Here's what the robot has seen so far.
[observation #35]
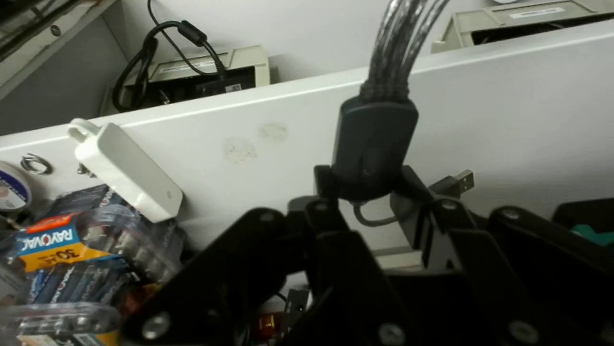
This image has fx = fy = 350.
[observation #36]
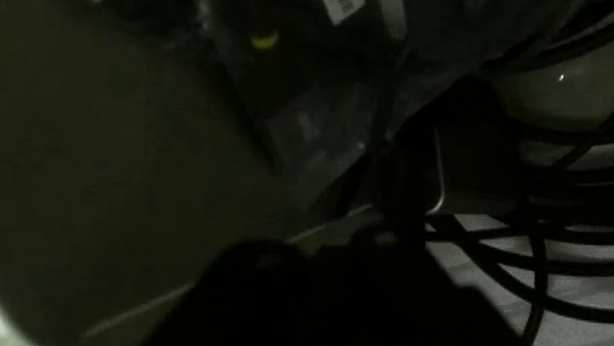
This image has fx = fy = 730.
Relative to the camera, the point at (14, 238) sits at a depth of 116 mm.
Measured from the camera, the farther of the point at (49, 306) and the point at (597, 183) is the point at (597, 183).
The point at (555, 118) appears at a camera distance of 240 mm.
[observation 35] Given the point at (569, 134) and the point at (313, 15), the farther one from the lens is the point at (313, 15).
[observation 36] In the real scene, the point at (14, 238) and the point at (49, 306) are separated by 12 mm, point to point.
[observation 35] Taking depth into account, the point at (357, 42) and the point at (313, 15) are 75 mm apart.
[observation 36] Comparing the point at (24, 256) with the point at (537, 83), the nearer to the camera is the point at (24, 256).
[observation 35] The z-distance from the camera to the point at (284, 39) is 504 mm.
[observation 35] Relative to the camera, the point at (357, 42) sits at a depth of 503 mm.
